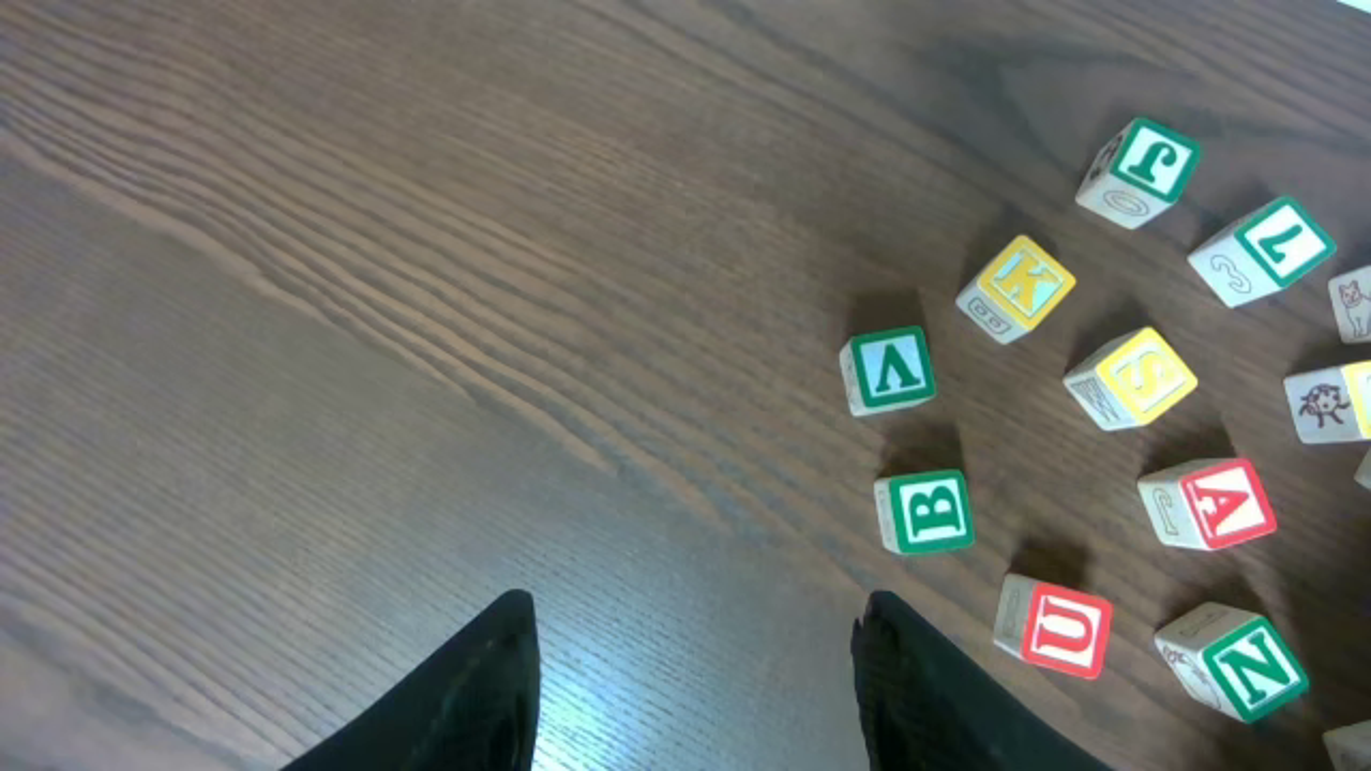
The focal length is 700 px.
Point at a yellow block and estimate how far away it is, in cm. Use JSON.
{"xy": [1025, 281], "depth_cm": 28.4}
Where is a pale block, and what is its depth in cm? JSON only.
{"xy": [1144, 163], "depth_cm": 28.8}
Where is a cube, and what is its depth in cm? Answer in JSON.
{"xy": [1226, 652], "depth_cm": 25.9}
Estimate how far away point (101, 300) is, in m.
0.34
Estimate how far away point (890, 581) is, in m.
0.30
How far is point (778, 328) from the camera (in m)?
0.32
